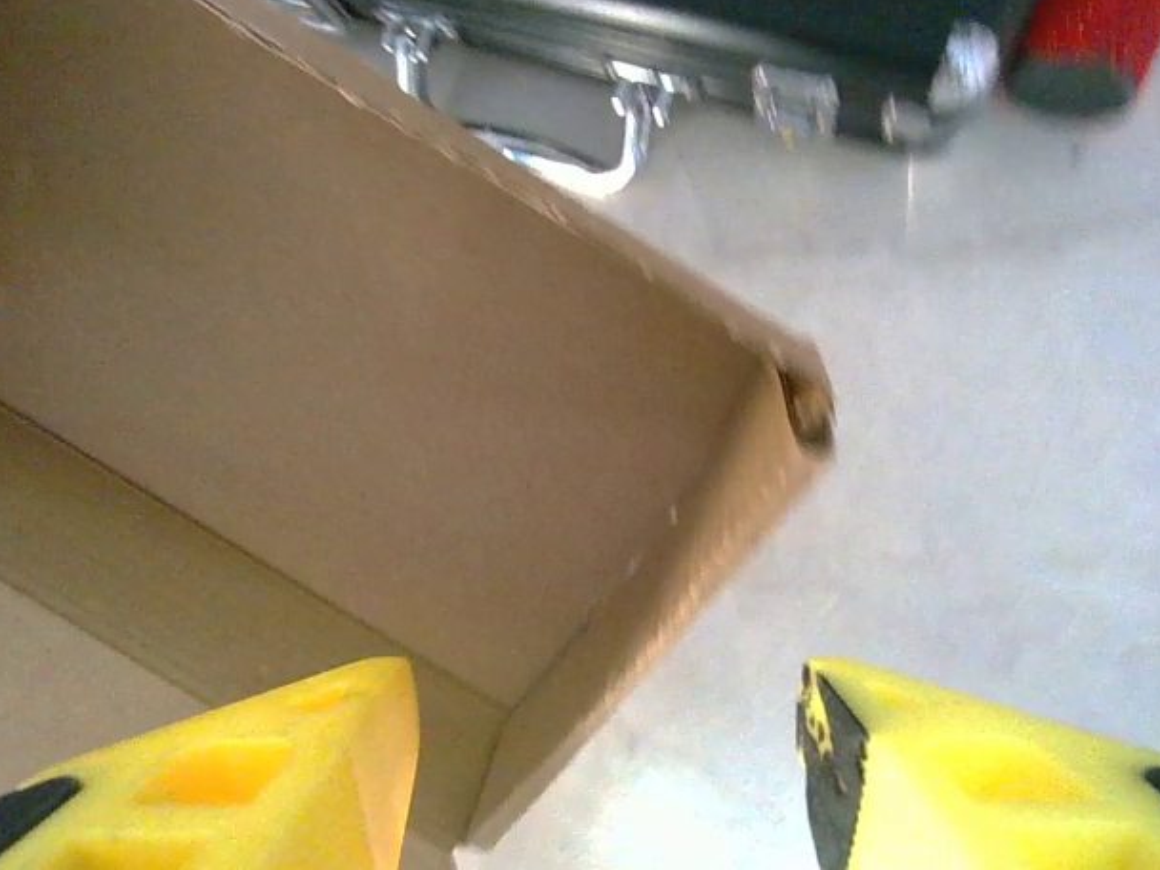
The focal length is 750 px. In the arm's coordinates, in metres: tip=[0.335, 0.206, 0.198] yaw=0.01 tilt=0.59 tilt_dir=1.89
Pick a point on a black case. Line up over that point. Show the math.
Black case: at (756, 12)
Spot straight below the gripper: (659, 626)
Gap right in the picture ≈ 0.024 m
Gap up in the picture ≈ 0.163 m
Picture right, in the arm's axes = (cos(yaw), sin(yaw)) = (cos(0.01), sin(0.01)) = (1.000, 0.010)
Picture up, in the arm's axes = (-sin(yaw), cos(yaw)) = (-0.010, 1.000)
Move = gap right · picture right + gap up · picture up = 0.024 · (1.000, 0.010) + 0.163 · (-0.010, 1.000) = (0.022, 0.163) m
Target = tip + move = (0.335, 0.206) + (0.022, 0.163) = (0.357, 0.369) m
Length of the move = √(0.022² + 0.163²) = 0.164 m
Lined up before the move (within 0.02 m)? 0.164 ≥ 0.02, so no
